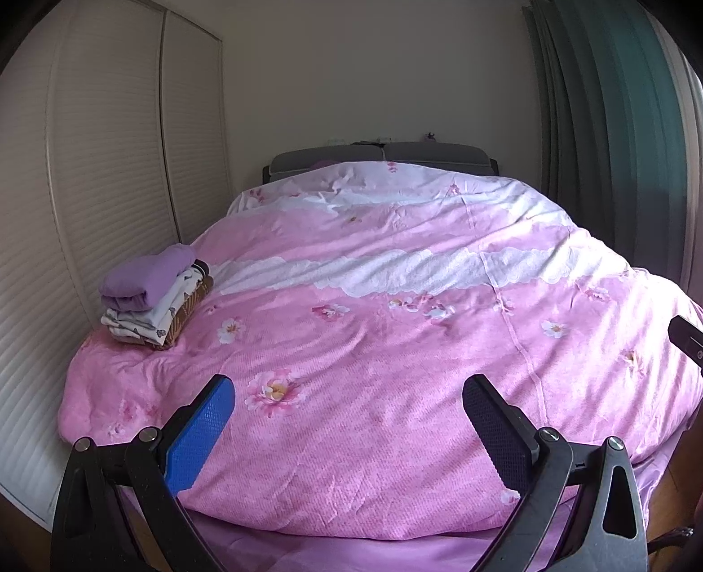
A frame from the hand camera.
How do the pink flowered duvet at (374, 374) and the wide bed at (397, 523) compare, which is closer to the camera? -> The wide bed
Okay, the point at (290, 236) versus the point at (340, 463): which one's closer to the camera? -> The point at (340, 463)
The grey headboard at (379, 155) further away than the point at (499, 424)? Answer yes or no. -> Yes
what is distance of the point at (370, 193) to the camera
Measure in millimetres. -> 923 millimeters
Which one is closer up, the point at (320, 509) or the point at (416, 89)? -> The point at (320, 509)
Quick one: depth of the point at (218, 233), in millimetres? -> 858 millimeters
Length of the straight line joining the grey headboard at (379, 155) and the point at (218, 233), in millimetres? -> 1536 millimeters
